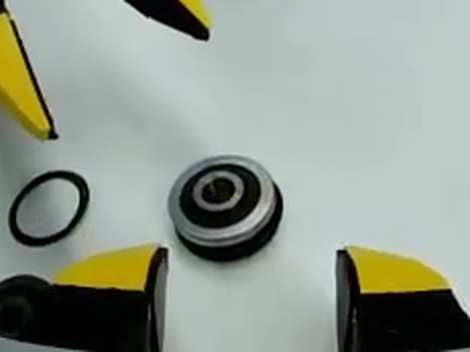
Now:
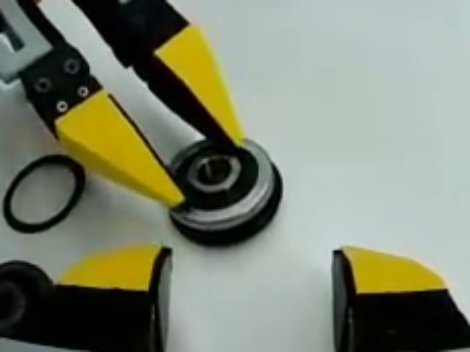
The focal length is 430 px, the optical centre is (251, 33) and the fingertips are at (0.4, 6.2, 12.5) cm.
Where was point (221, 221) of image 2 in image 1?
[224, 238]
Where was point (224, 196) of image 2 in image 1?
[228, 215]
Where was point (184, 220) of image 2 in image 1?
[187, 235]
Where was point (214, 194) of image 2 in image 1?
[218, 213]
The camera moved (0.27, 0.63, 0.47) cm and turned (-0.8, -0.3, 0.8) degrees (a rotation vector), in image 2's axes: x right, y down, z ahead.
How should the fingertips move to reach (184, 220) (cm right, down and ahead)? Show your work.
Match in image 1: (187, 235)
Lens distortion: too large to triangulate
Depth by eye: about 14.1 cm
Right of the camera: about -2.4 cm
Down from the camera: about 6.6 cm
From the fingertips = (right, down, depth) - fingertips = (-2.4, 6.6, 14.1) - (0.4, 6.2, 12.5) = (-2.8, 0.4, 1.6) cm
Between the fingers? no
